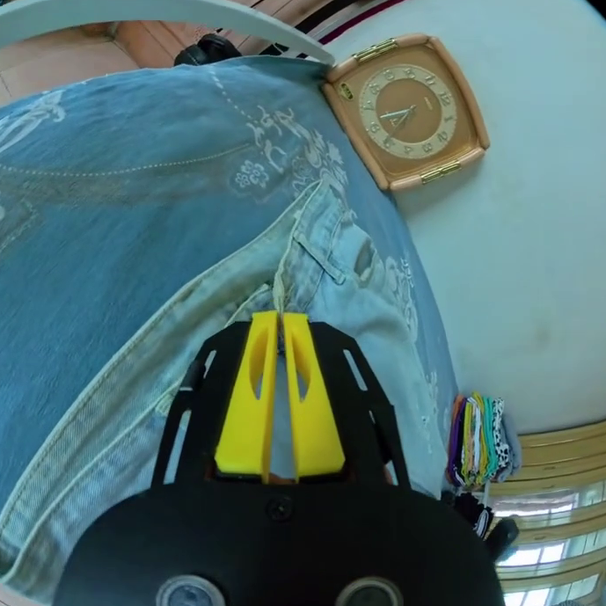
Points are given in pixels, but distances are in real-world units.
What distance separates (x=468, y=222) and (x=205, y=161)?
959 millimetres

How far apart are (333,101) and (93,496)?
91.3 centimetres

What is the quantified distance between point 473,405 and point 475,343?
13.99 inches

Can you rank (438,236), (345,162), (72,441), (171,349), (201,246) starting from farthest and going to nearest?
(438,236)
(345,162)
(201,246)
(171,349)
(72,441)

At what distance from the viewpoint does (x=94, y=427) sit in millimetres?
112

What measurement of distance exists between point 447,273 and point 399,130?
62.7cm

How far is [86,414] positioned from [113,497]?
0.06 metres

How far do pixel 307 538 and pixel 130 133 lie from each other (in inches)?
11.99

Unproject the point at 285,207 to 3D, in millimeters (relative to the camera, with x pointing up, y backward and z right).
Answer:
(138, -342, -23)

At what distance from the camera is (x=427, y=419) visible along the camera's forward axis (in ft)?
2.43

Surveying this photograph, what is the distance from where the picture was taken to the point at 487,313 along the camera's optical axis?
1.03 metres

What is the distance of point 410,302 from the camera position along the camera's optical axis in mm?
753

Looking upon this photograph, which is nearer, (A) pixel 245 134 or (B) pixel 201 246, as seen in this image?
(B) pixel 201 246

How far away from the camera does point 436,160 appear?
67.4 cm

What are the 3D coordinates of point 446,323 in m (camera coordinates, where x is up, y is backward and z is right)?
(-0.091, -1.160, 0.739)

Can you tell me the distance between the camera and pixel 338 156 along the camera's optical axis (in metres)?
0.55

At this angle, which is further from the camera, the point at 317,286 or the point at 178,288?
the point at 317,286

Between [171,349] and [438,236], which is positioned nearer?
[171,349]

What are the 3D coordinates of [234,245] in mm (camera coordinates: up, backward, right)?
(61, -253, -72)

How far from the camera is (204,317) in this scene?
0.644 feet

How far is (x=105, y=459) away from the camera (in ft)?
0.35

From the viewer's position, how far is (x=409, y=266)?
0.82 metres

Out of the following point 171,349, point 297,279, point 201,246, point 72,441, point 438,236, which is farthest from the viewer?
point 438,236
